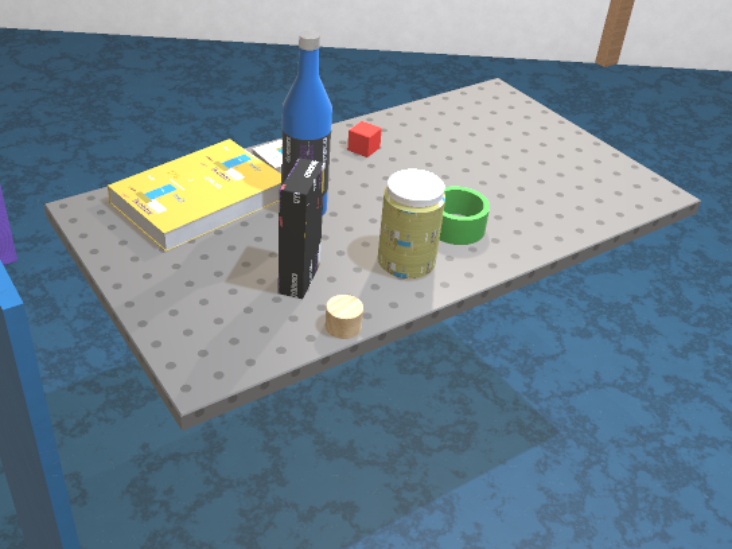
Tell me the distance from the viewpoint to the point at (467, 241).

1.37 metres

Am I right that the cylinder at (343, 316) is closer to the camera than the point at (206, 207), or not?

yes

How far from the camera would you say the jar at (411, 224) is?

1.22 metres

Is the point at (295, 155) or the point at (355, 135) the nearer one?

the point at (295, 155)

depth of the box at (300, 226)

1.16 metres

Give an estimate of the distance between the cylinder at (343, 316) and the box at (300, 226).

0.13 metres

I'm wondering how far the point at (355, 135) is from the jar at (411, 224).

0.37 metres

